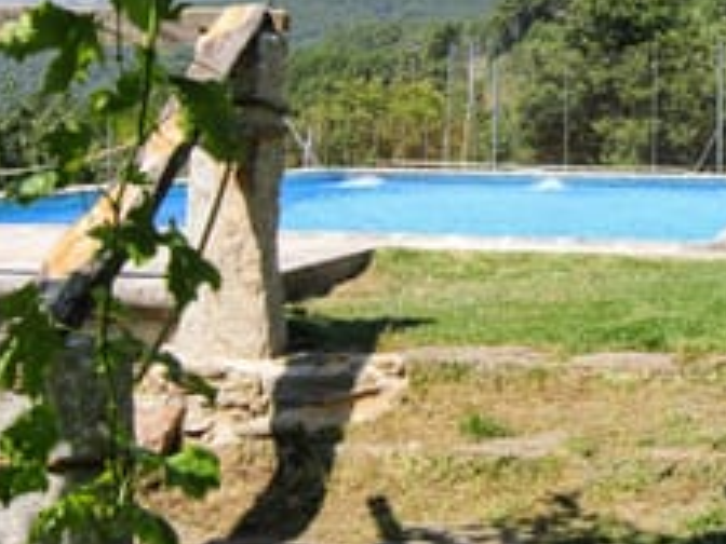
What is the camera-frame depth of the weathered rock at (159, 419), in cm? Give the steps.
Opposite edges: (159, 394), (159, 453)
True size across the view ≈ 23.7 cm
Apparent size = 453 - 394 = 59 px
Focal length ≈ 1340 px
Depth = focal length · true size / apparent size = 1340 · 23.7 / 59 = 538.3 cm
